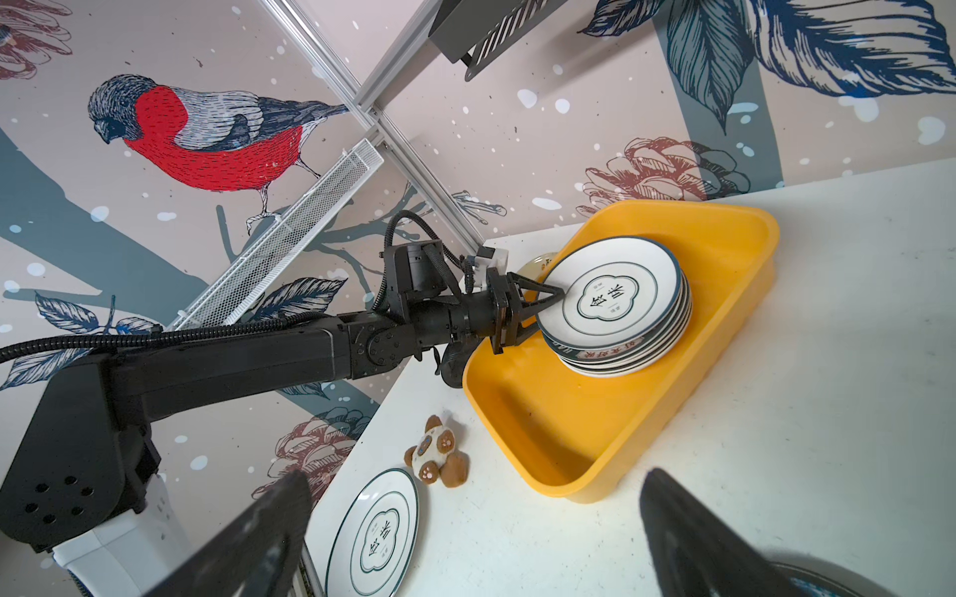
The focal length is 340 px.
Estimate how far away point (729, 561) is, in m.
0.064
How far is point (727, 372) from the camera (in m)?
0.333
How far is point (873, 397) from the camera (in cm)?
25.9
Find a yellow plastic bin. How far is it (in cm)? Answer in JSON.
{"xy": [572, 428], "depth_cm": 39.9}
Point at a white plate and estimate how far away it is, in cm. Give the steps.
Position in the image: (619, 280)
Edge pixels: (538, 317), (678, 268)
Apparent span = sqrt((678 - 538)^2 + (317 - 268)^2) = 148 px
Physical span ≈ 17.8 cm
Depth = focal length * physical span / apparent span = 340 * 17.8 / 148 = 40.9 cm
